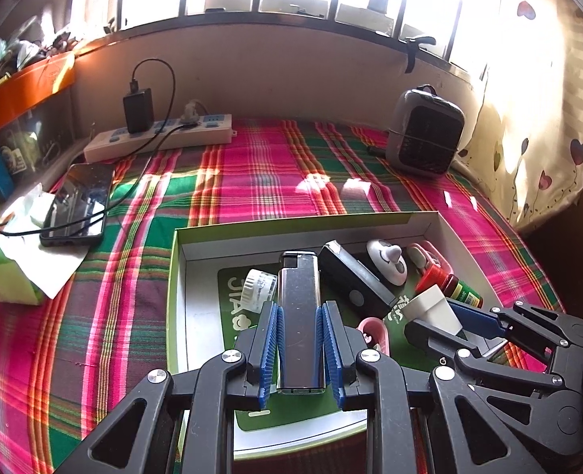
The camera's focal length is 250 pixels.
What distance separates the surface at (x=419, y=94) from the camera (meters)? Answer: 0.275 meters
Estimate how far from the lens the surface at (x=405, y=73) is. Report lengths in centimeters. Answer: 38.1 centimeters
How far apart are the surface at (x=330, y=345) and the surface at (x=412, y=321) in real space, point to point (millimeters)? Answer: 83 millimeters
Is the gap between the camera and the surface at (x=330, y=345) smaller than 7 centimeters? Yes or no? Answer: no
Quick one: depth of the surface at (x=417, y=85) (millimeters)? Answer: 408 millimeters
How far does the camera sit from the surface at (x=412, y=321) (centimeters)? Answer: 13.7 centimeters
